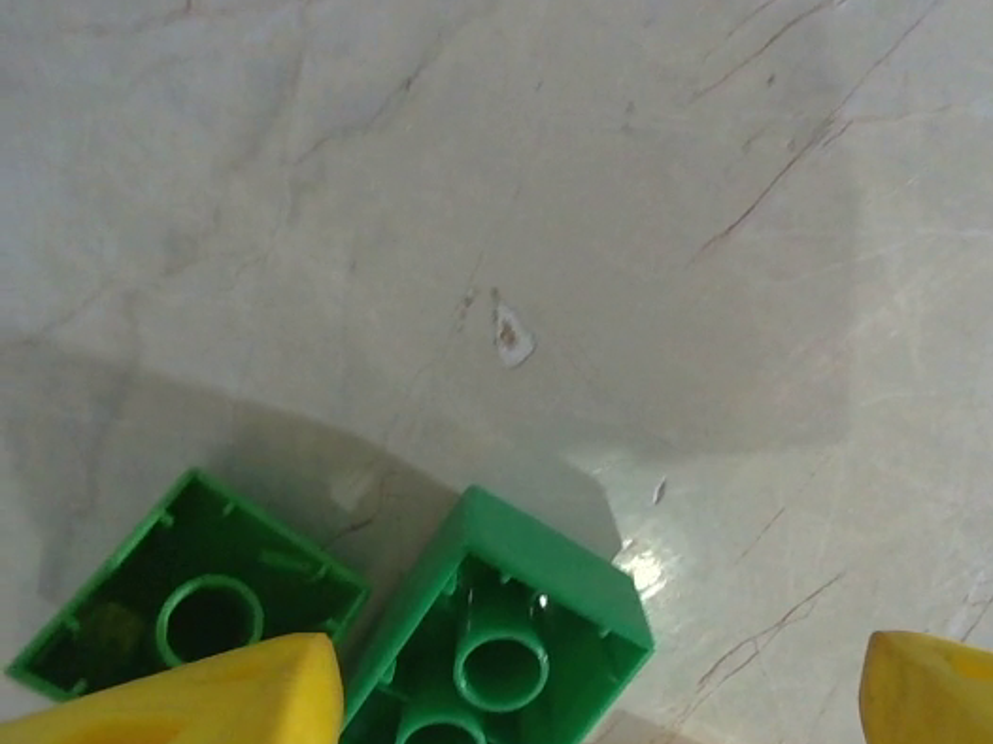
1. In a horizontally flipped, selfie-style version of this photo, is the smaller green lego seen at (189, 608) on the left or right?
right
2. If the arm must stay on the far side of the smaller green lego seen at (189, 608) from the long green lego seen at (493, 675), which side of the smaller green lego seen at (189, 608) should it be on, right or left?
left
